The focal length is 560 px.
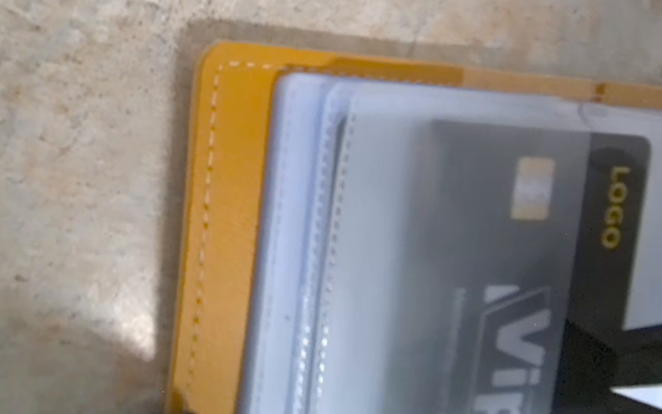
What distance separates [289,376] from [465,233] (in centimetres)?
4.0

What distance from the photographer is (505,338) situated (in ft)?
0.410

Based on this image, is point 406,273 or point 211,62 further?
point 406,273

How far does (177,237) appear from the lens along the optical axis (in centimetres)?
8.8

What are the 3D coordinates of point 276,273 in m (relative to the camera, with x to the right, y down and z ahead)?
(-0.010, 0.010, 0.094)

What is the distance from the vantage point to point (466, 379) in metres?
0.122

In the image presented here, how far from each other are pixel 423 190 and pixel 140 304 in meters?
0.051

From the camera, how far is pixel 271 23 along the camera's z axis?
0.296ft

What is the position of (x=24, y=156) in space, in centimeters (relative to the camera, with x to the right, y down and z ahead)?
(-4.2, -0.6, 7.0)

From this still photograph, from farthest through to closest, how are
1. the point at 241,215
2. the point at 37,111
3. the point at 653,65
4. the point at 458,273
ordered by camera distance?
the point at 653,65
the point at 458,273
the point at 241,215
the point at 37,111

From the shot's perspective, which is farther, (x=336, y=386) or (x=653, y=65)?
(x=653, y=65)

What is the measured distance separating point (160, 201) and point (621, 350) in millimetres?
108

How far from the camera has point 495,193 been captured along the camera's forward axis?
0.376 ft

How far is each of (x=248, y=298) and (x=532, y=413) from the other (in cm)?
7.0

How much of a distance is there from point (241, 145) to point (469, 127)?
0.043 meters

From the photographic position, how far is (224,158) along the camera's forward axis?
0.283ft

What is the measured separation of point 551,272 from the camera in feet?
0.420

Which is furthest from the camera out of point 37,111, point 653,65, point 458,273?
point 653,65

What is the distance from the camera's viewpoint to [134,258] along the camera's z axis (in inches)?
3.30

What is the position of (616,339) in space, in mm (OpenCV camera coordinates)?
(57, 24, 146)

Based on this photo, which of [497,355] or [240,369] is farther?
[497,355]

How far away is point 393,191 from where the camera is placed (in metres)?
0.102

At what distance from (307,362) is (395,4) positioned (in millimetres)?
61
